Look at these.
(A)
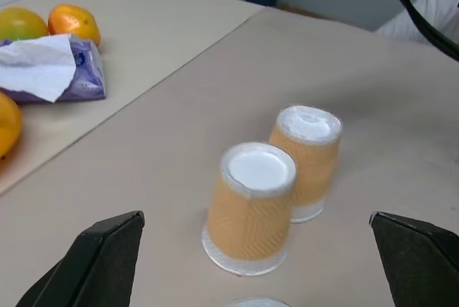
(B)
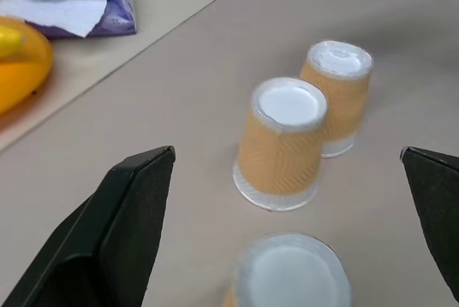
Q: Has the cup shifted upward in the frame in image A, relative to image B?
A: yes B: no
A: B
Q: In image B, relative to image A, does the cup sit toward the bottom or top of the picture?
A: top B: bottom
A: A
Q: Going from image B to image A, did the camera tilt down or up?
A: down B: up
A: B
